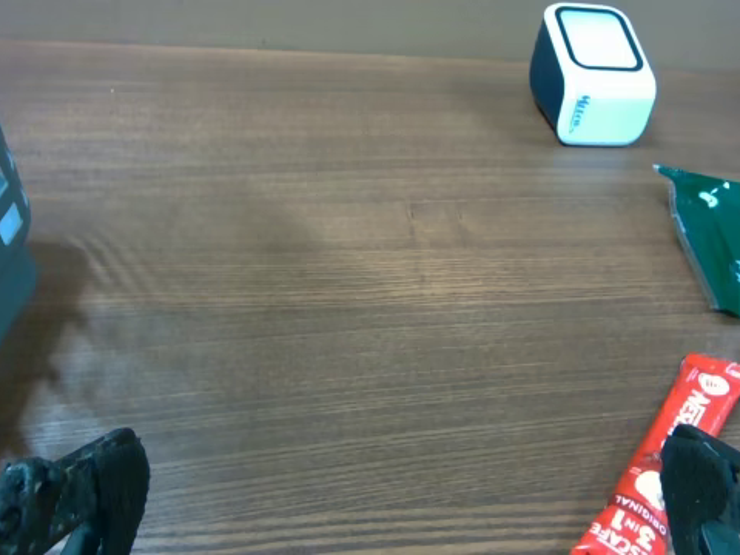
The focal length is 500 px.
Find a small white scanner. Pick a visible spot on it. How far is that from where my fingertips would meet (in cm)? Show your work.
Where the fingertips would meet: at (403, 455), depth: about 9.5 cm
Small white scanner: at (592, 79), depth: about 43.1 cm
Ahead = object depth - fingertip depth = 43.1 - 9.5 = 33.6 cm
Right of the fingertips: about 16.0 cm
Down from the fingertips: about -20.6 cm
Total distance = sqrt(ahead^2 + right^2 + down^2) = sqrt(33.6^2 + 16.0^2 + (-20.6)^2) = 42.5 cm
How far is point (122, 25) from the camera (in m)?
0.520
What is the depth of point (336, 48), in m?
0.565
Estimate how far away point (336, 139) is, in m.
0.431
